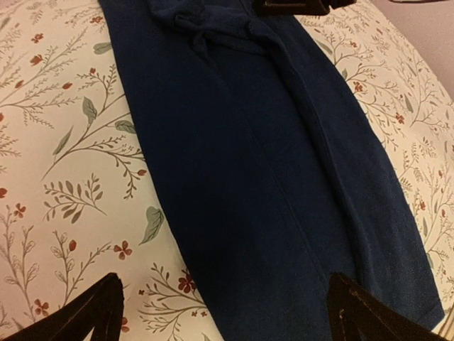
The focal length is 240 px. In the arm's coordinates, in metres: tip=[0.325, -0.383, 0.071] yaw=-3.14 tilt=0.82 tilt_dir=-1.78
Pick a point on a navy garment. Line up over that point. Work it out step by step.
Navy garment: at (278, 187)
Spot straight below the gripper: (205, 275)
Gap right in the picture ≈ 0.055 m
Gap up in the picture ≈ 0.064 m
Picture right, in the arm's axes = (cos(yaw), sin(yaw)) = (cos(-3.14), sin(-3.14)) = (-1.000, -0.002)
Picture up, in the arm's axes = (-sin(yaw), cos(yaw)) = (0.002, -1.000)
Move = gap right · picture right + gap up · picture up = 0.055 · (-1.000, -0.002) + 0.064 · (0.002, -1.000) = (-0.055, -0.064) m
New position = tip + move = (0.325, -0.383) + (-0.055, -0.064) = (0.270, -0.447) m
Distance to move = √((-0.055)² + (-0.064)²) = 0.084 m
Lined up already (within 0.02 m)? 0.084 ≥ 0.02, so no
